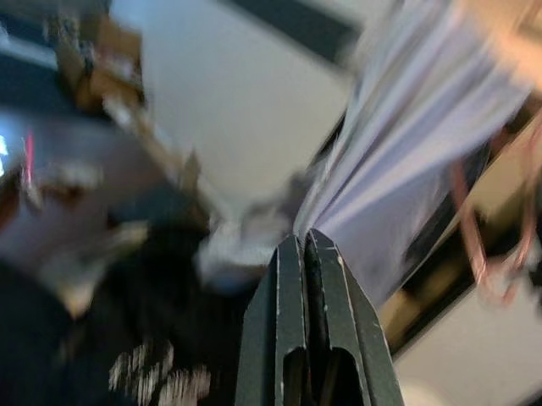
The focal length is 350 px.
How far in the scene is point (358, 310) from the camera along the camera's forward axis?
73 mm

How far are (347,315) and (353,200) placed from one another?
0.182 feet

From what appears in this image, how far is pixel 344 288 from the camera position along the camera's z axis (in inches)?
2.99

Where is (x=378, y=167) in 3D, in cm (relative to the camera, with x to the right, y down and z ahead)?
(3.8, -1.2, 12.3)

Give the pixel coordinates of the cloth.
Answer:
(406, 152)

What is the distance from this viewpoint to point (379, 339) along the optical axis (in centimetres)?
6.8

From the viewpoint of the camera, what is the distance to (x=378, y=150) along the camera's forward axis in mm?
124

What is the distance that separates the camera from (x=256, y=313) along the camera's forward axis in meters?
0.07

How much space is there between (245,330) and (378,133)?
8.6cm

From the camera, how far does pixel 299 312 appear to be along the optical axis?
0.239ft

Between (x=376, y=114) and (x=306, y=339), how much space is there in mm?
87

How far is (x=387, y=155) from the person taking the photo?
12.5cm

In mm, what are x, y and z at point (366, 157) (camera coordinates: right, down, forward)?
(33, -16, 122)

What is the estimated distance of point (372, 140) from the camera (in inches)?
4.84

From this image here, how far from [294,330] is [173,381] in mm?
245
